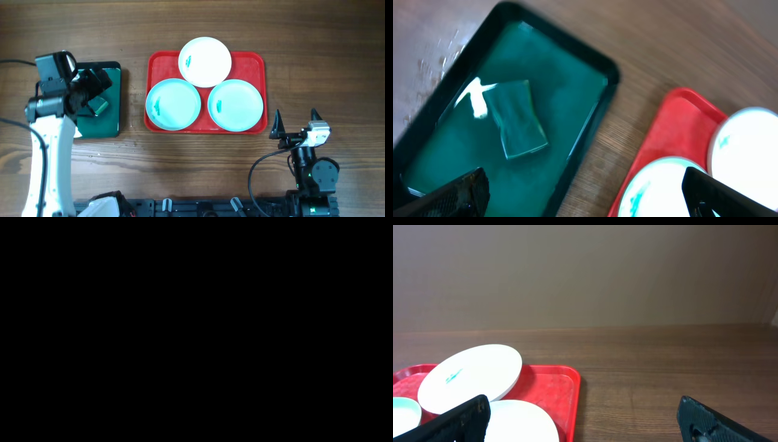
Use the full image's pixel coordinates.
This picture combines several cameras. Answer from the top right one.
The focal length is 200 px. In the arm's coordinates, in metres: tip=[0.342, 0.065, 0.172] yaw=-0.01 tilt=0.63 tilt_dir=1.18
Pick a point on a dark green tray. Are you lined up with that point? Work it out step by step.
Dark green tray: at (573, 67)
Going straight down, the gripper lands at: (550, 148)
Offset right in the picture: about 0.032 m
Offset up in the picture: about 0.120 m
Picture right, in the arm's axes = (cos(yaw), sin(yaw)) = (cos(-0.01), sin(-0.01)) = (1.000, -0.010)
Picture up, in the arm's axes = (-sin(yaw), cos(yaw)) = (0.010, 1.000)
Move = offset right * picture right + offset up * picture up = 0.032 * (1.000, -0.010) + 0.120 * (0.010, 1.000) = (0.033, 0.120) m
New position = tip + move = (0.342, 0.065) + (0.033, 0.120) = (0.375, 0.185) m
Length of the move = sqrt(0.033^2 + 0.120^2) = 0.124 m
Lined up (within 0.02 m)? 0.124 >= 0.02, so no
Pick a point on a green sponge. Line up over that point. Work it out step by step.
Green sponge: at (518, 119)
Going straight down, the gripper lands at: (550, 148)
Offset right in the picture: about -0.042 m
Offset up in the picture: about 0.038 m
Picture right, in the arm's axes = (cos(yaw), sin(yaw)) = (cos(-0.01), sin(-0.01)) = (1.000, -0.010)
Picture up, in the arm's axes = (-sin(yaw), cos(yaw)) = (0.010, 1.000)
Move = offset right * picture right + offset up * picture up = -0.042 * (1.000, -0.010) + 0.038 * (0.010, 1.000) = (-0.042, 0.038) m
New position = tip + move = (0.342, 0.065) + (-0.042, 0.038) = (0.300, 0.103) m
Length of the move = sqrt((-0.042)^2 + 0.038^2) = 0.057 m
Lined up before the move (within 0.02 m)? 0.057 >= 0.02, so no
